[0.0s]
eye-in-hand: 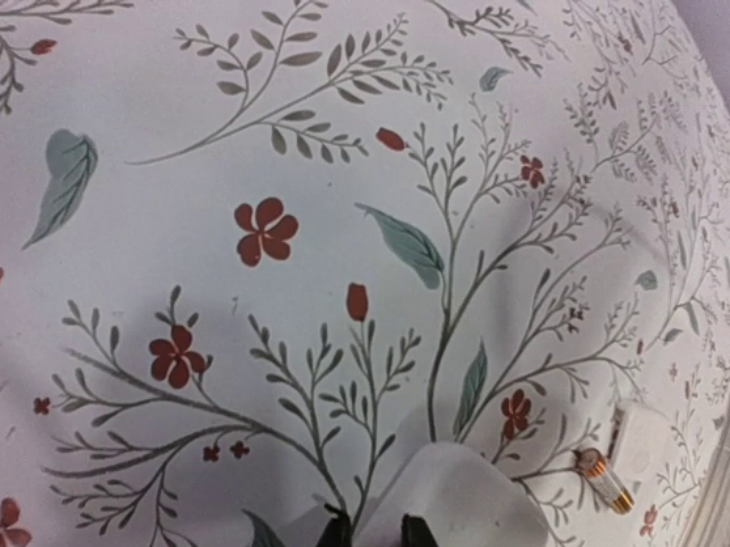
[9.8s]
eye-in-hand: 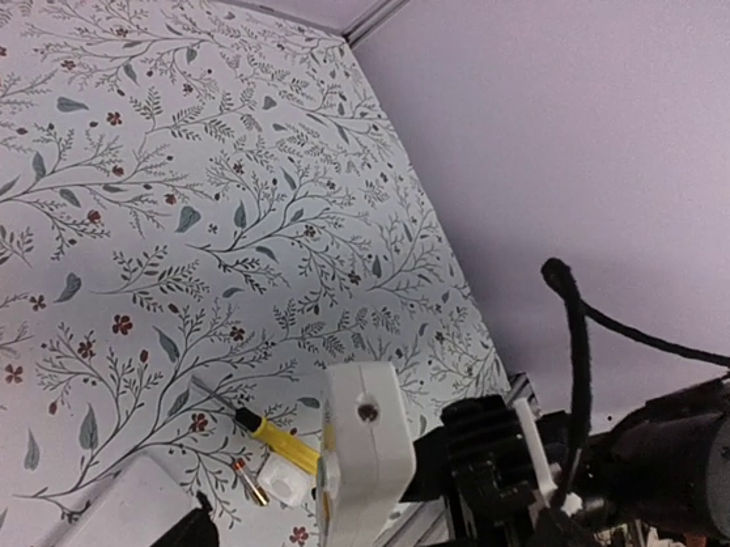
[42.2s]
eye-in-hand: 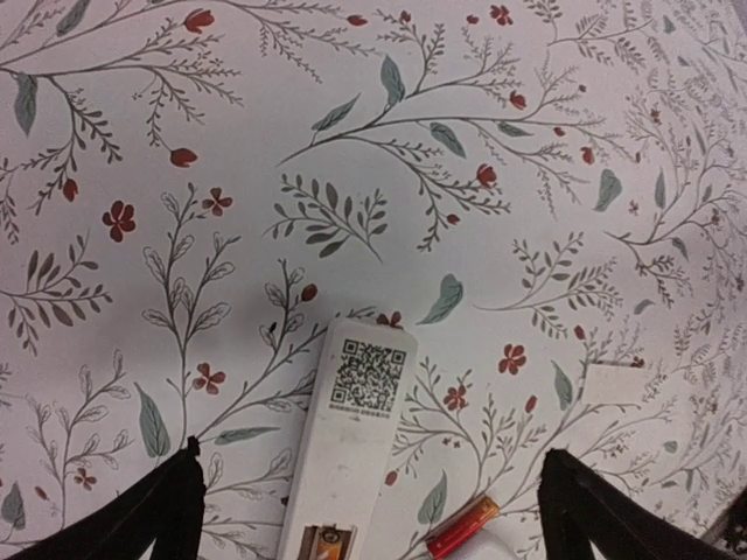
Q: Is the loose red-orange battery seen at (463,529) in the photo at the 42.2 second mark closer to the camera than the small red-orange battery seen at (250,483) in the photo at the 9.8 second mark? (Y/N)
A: Y.
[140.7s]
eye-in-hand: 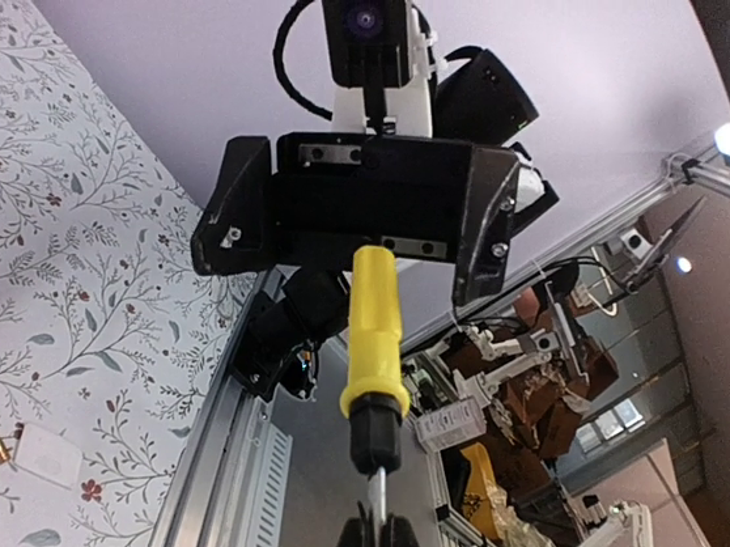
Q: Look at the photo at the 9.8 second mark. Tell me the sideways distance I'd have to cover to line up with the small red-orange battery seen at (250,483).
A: Left 3.9 in.
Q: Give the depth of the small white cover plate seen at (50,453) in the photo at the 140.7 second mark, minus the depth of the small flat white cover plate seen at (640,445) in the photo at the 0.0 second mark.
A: 2.7 in.
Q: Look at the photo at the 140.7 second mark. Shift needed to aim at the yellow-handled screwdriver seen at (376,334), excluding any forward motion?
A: Left 0.0 in; up 0.9 in.
